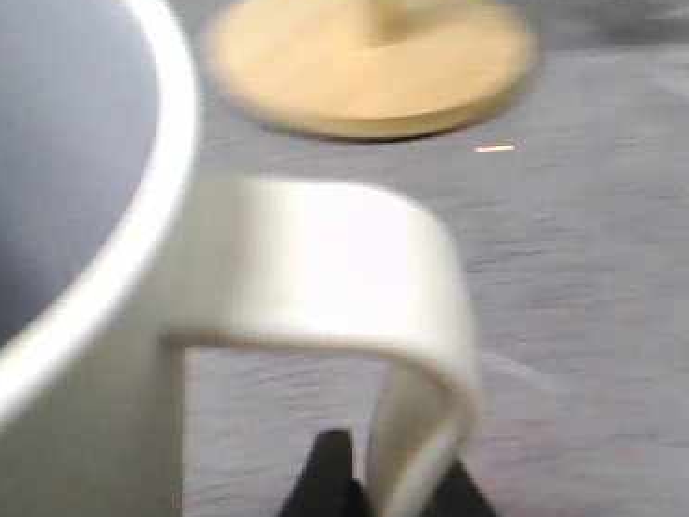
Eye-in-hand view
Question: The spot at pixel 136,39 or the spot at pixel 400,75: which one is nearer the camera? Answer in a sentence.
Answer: Between the spot at pixel 136,39 and the spot at pixel 400,75, the one closer to the camera is the spot at pixel 136,39.

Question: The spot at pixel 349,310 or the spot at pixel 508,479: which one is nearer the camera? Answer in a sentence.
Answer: Between the spot at pixel 349,310 and the spot at pixel 508,479, the one closer to the camera is the spot at pixel 349,310.

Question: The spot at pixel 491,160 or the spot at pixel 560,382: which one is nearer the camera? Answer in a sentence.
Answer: Between the spot at pixel 491,160 and the spot at pixel 560,382, the one closer to the camera is the spot at pixel 560,382.

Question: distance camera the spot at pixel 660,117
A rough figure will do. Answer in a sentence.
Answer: Along the camera's viewing axis, the spot at pixel 660,117 is 0.34 meters out.

